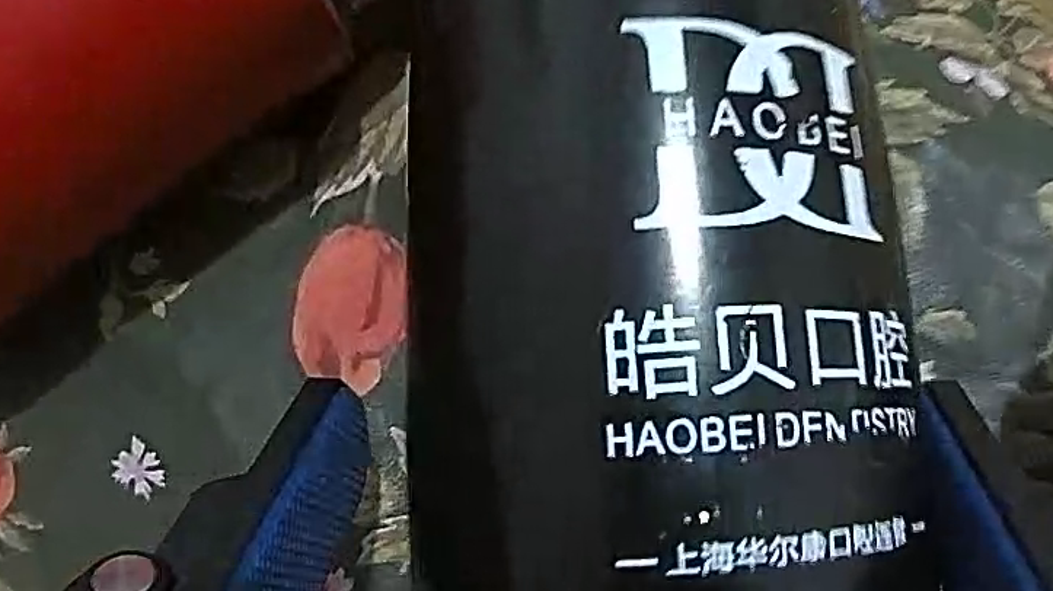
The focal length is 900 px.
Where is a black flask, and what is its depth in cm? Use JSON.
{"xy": [663, 380], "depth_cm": 8.1}
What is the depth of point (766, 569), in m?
0.075
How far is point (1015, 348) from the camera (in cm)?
13.8
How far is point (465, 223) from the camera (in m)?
0.095
